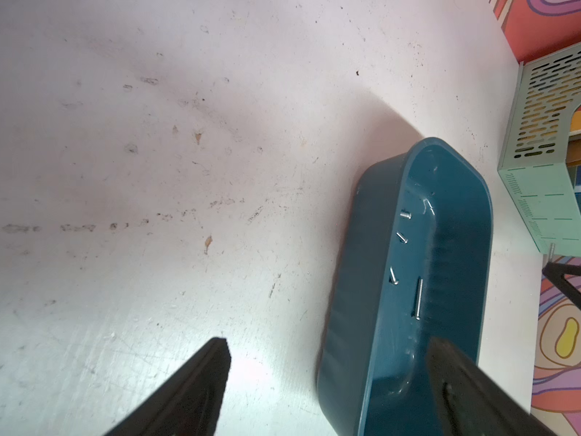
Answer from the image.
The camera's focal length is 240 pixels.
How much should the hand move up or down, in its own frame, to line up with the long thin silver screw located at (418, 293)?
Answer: down: 0.121 m
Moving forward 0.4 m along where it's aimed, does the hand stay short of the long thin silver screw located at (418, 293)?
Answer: no
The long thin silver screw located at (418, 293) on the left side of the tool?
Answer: no
